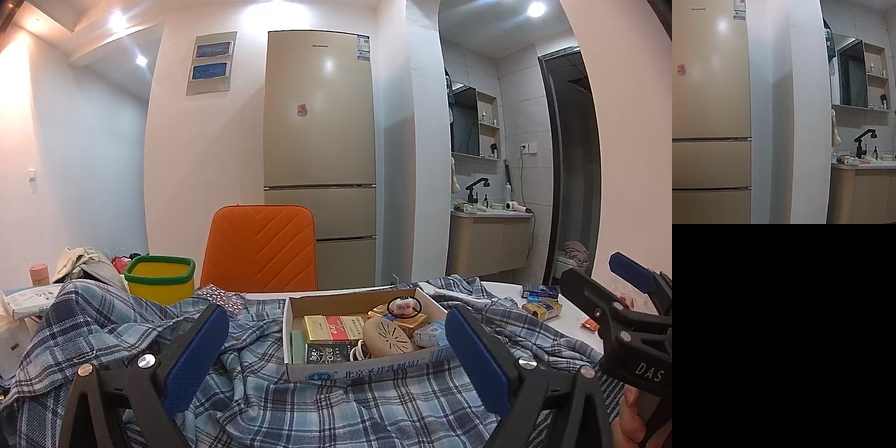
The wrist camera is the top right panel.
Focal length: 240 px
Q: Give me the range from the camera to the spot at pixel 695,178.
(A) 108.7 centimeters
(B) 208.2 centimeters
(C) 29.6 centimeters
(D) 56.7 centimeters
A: (A) 108.7 centimeters
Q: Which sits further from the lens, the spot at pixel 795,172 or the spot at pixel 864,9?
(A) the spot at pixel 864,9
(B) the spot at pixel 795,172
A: (A) the spot at pixel 864,9
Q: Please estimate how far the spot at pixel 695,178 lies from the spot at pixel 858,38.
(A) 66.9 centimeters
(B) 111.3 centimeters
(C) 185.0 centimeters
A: (C) 185.0 centimeters
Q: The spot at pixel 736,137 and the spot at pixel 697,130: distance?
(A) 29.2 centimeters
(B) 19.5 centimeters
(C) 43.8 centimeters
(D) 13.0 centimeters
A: (B) 19.5 centimeters
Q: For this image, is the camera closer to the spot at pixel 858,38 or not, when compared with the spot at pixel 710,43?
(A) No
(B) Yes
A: (A) No
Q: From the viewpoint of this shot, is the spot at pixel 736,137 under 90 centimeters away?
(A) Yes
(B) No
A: (B) No
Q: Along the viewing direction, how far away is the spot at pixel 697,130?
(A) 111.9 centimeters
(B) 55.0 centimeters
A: (A) 111.9 centimeters
